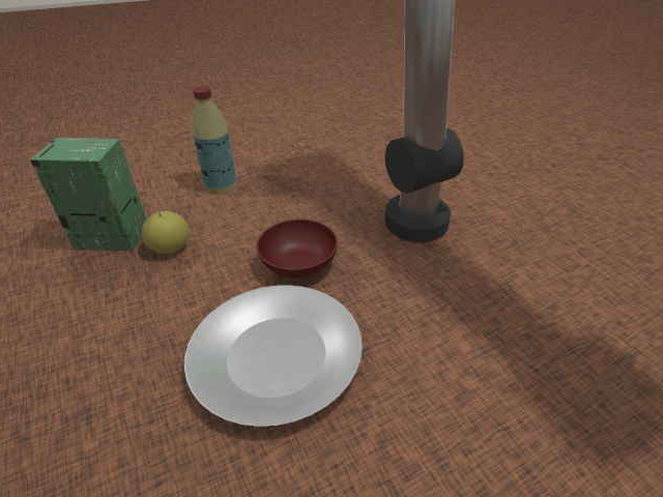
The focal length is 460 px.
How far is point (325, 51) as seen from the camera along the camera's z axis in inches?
64.83

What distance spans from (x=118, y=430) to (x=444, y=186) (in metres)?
0.704

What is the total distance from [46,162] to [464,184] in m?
0.732

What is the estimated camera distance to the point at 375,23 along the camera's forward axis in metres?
1.942

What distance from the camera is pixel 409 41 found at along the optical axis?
2.118 feet

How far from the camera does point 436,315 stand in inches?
26.46

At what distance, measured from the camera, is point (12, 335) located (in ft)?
2.197

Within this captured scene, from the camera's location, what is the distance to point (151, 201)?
0.922 m

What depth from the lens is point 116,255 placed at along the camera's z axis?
2.619 ft

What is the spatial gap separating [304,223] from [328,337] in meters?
0.230

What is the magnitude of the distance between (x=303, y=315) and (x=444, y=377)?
216 millimetres

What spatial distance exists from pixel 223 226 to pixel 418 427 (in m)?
0.500

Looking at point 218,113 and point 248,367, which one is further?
point 218,113

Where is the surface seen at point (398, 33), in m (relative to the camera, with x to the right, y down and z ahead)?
(0.267, -0.852, 1.821)

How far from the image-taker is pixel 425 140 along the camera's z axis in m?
0.709

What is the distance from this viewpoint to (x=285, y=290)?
69.3 centimetres

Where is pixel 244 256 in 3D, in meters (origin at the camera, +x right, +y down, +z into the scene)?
(-0.143, 0.013, 0.788)

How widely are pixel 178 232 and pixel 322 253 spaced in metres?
0.233

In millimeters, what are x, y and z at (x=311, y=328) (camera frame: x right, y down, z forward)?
(-28, 113, 655)
